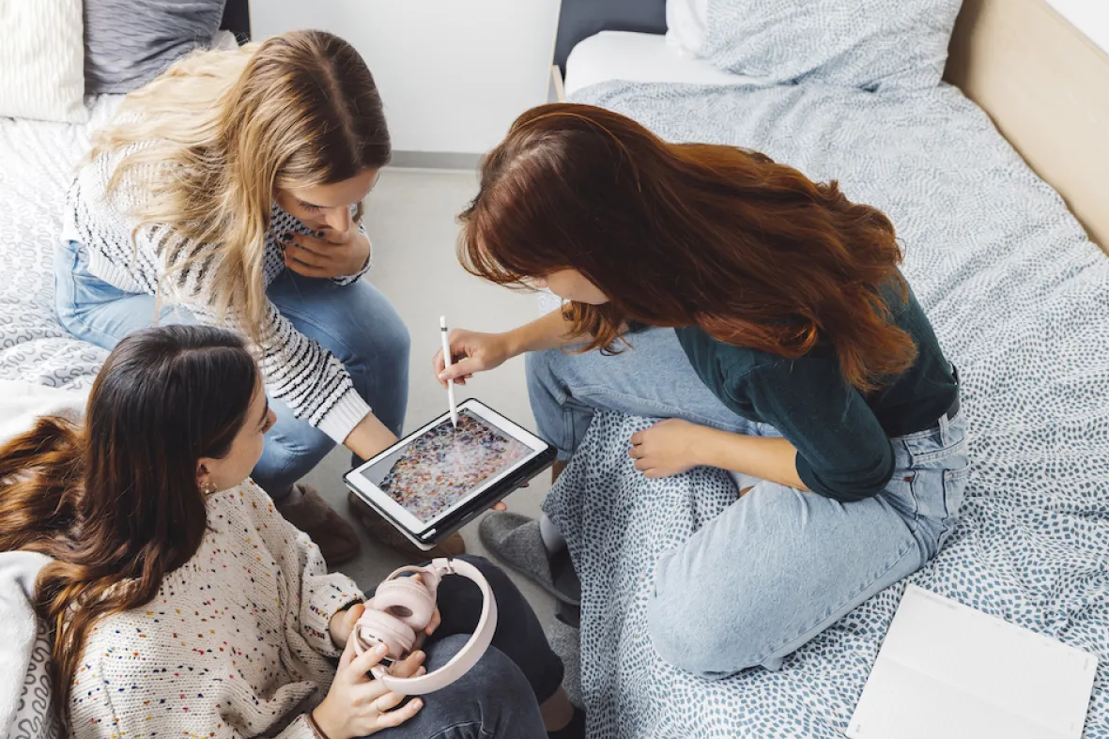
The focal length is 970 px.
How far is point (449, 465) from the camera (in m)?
1.273
